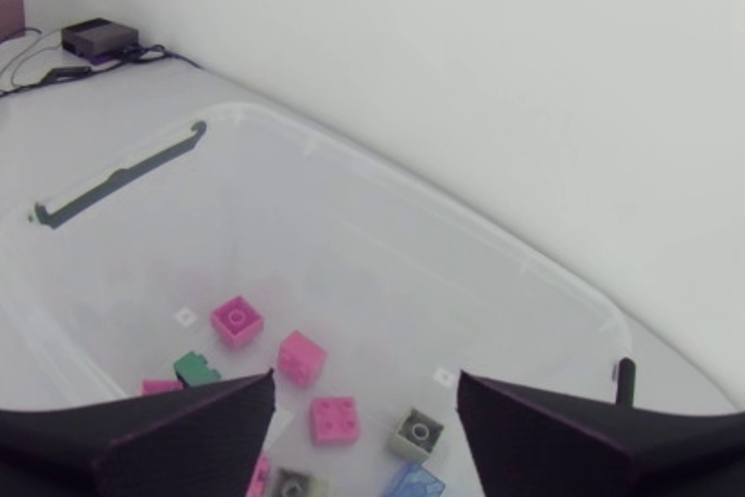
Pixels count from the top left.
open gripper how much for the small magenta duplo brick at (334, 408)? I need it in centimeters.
3.4 cm

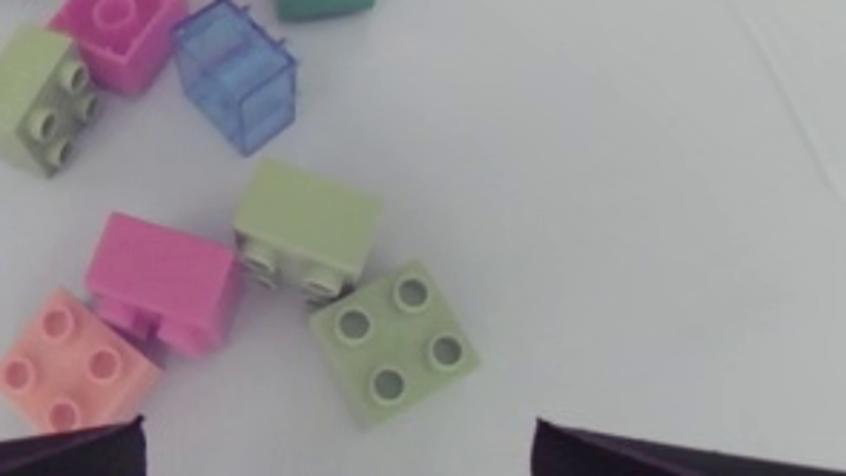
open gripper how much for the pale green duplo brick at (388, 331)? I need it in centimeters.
3.1 cm

